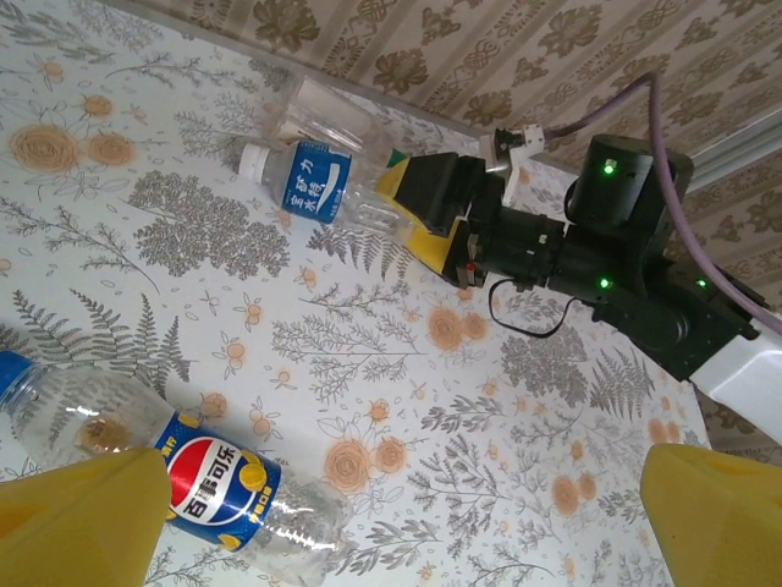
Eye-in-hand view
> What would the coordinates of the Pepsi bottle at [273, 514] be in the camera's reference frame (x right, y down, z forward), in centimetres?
(-7.4, 13.3, 28.6)
